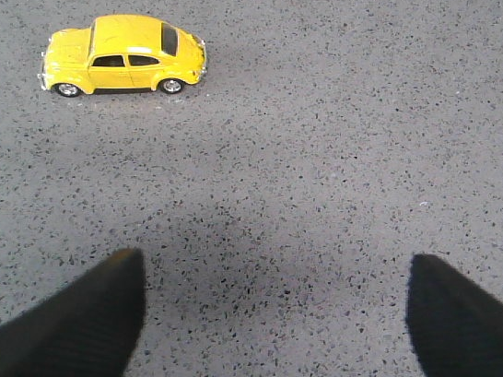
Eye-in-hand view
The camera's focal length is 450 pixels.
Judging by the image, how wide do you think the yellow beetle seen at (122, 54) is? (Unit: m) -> about 0.048 m
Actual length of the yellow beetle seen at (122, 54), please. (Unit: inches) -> about 4.2 in
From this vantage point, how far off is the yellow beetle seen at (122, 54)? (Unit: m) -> about 0.292 m
